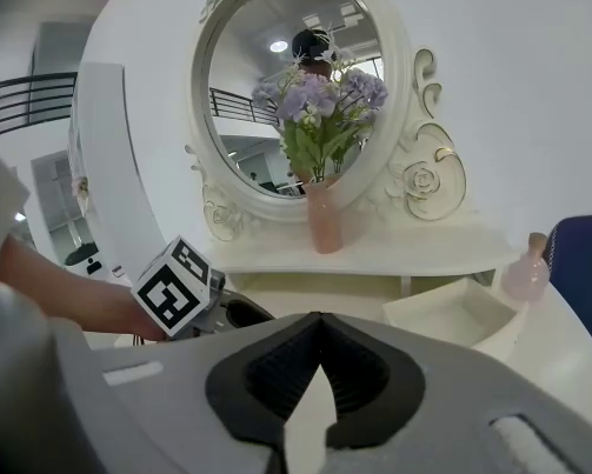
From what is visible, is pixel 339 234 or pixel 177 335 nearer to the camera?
pixel 177 335

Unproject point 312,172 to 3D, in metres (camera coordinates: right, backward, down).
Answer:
(0.025, -0.268, -0.102)

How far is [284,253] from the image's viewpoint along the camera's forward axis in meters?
0.380

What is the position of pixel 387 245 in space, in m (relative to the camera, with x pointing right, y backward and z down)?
(0.160, -0.284, 0.016)

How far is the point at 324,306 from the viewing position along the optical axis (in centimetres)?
32.2

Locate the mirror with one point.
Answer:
[248,44]

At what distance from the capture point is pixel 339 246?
32.1cm

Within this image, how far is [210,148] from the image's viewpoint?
1.396ft

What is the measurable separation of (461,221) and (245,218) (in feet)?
1.608

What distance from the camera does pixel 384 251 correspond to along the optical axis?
271mm

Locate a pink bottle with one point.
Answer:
(525, 273)

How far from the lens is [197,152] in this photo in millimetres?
431

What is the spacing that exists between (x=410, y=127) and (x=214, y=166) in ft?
1.480

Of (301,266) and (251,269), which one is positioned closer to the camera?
(301,266)

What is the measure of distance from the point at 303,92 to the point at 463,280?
32.8cm

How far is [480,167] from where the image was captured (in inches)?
7.82

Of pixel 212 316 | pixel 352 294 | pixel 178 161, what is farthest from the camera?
pixel 178 161

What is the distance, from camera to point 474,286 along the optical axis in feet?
0.551

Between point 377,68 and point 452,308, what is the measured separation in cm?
40.5
